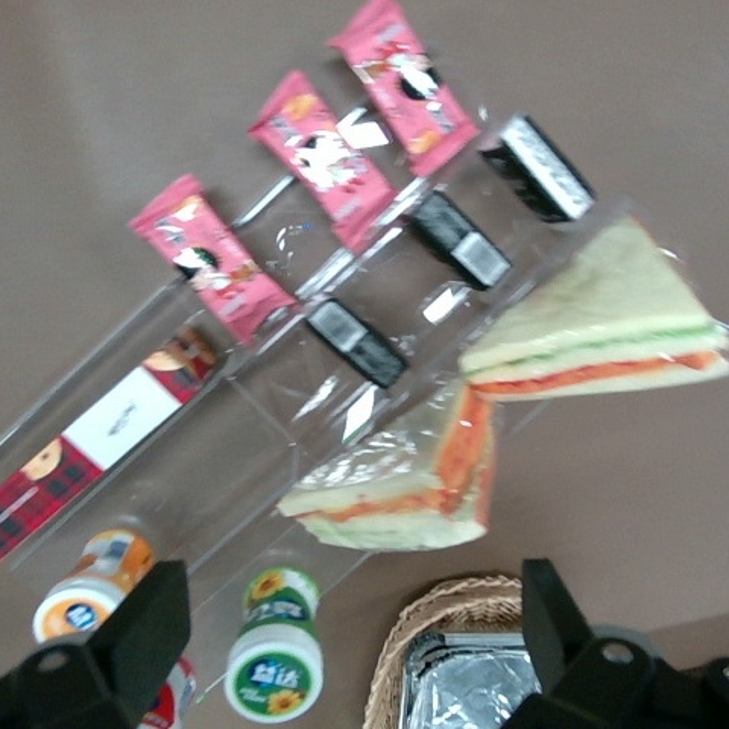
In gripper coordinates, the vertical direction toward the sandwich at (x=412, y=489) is down.
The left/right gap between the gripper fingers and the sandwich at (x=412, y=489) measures 17 millimeters right.
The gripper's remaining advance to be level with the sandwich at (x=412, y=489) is 147 millimeters.
